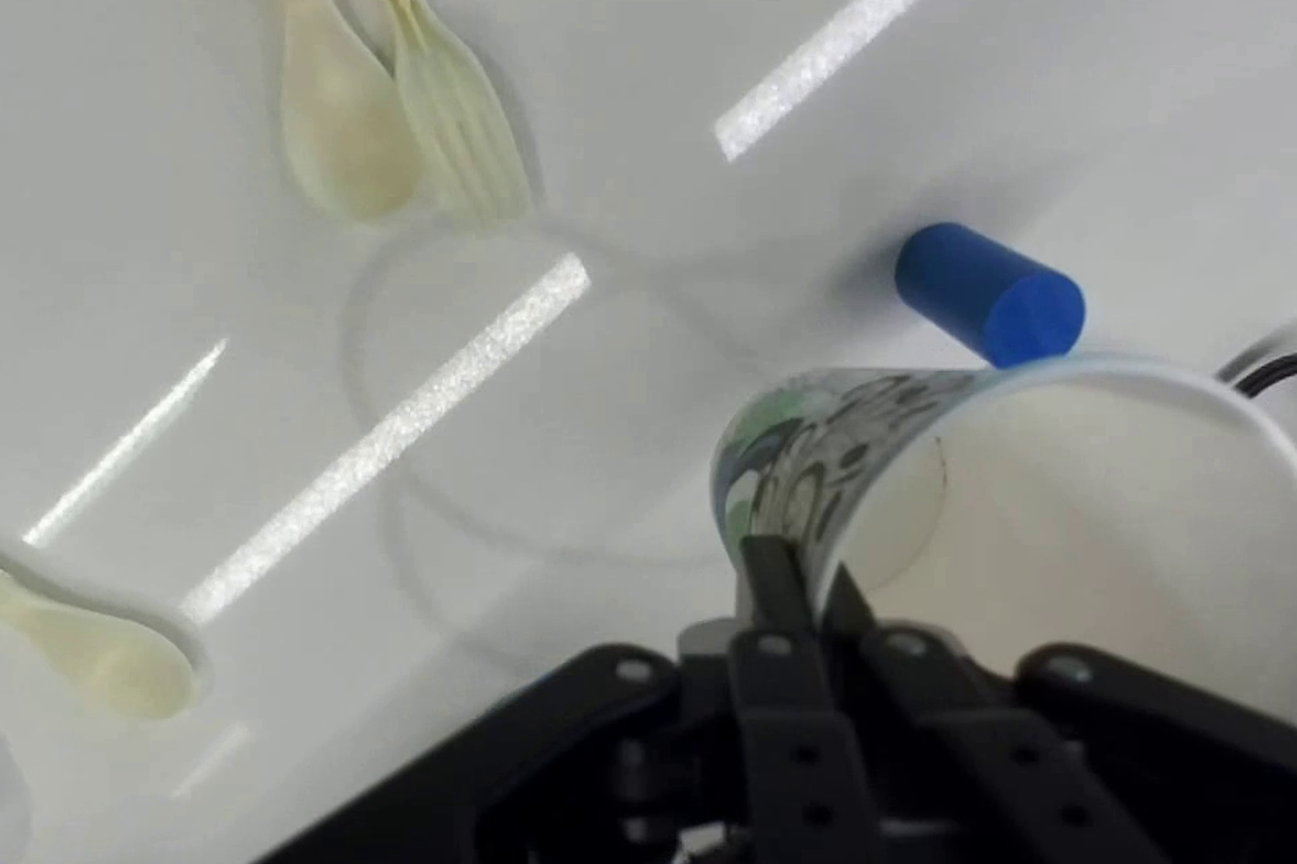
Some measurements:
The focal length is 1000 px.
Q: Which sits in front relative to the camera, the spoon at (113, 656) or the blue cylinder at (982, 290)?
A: That would be the blue cylinder.
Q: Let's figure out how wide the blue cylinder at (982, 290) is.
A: That'd be about 2.9 cm.
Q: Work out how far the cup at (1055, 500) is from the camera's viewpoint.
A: About 20.0 cm.
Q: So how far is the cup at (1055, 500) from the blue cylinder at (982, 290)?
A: Approximately 9.4 cm.
